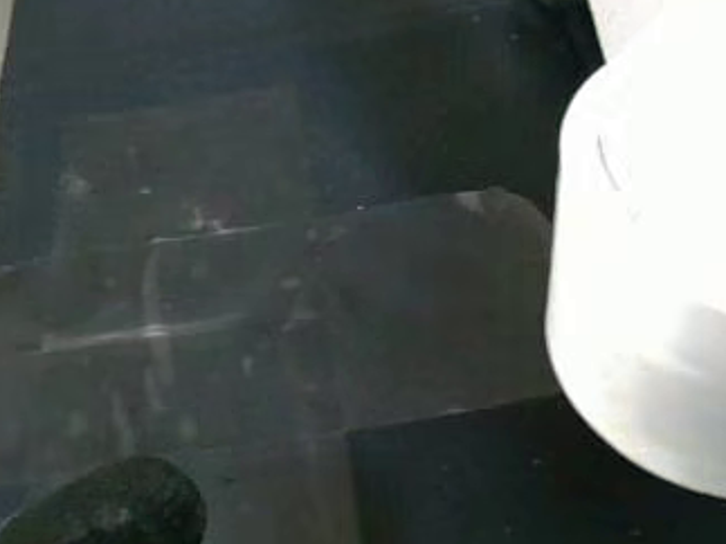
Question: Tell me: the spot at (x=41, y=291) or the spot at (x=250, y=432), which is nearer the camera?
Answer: spot at (x=250, y=432)

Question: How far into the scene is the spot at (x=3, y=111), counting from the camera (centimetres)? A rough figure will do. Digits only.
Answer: 25

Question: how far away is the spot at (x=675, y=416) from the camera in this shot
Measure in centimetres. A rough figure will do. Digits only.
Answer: 11

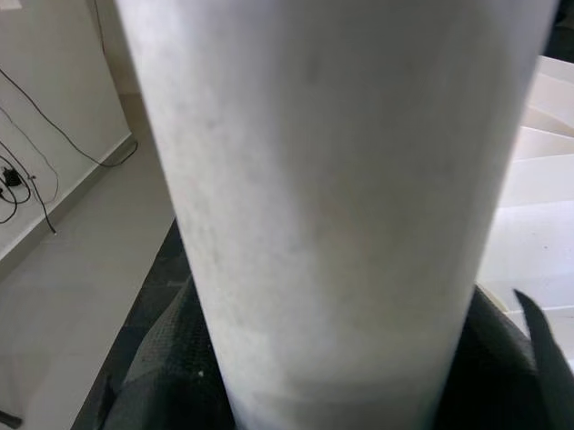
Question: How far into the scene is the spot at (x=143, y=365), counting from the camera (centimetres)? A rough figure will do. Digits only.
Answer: 6

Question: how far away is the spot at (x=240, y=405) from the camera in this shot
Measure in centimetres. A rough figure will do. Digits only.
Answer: 6

